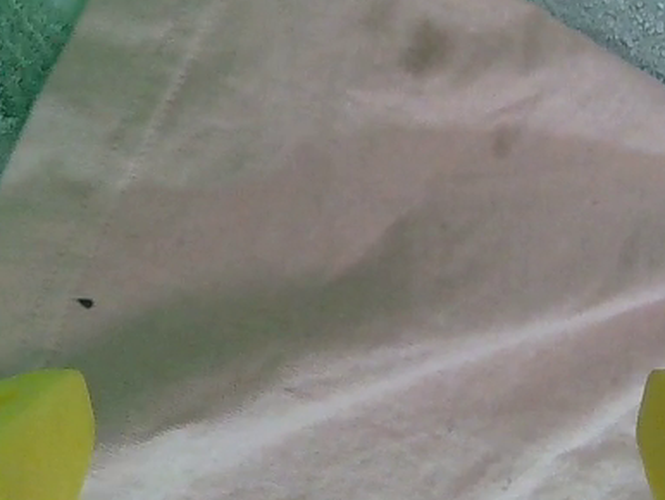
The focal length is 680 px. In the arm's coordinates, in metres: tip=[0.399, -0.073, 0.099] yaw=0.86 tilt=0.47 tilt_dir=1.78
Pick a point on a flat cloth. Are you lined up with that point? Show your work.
Flat cloth: pixel (381, 257)
Where the gripper would land: (268, 270)
Gap right in the image ≈ 0.029 m
Gap up in the image ≈ 0.001 m
Image right, in the arm's axes = (cos(yaw), sin(yaw)) = (cos(0.86), sin(0.86)) = (0.652, 0.758)
Image up, in the arm's axes = (-sin(yaw), cos(yaw)) = (-0.758, 0.652)
Move = gap right * image right + gap up * image up = 0.029 * (0.652, 0.758) + 0.001 * (-0.758, 0.652) = (0.018, 0.023) m
Target = tip + move = (0.399, -0.073) + (0.018, 0.023) = (0.417, -0.050) m
Distance to move = sqrt(0.018^2 + 0.023^2) = 0.029 m
Lined up (within 0.02 m)? 0.029 >= 0.02, so no
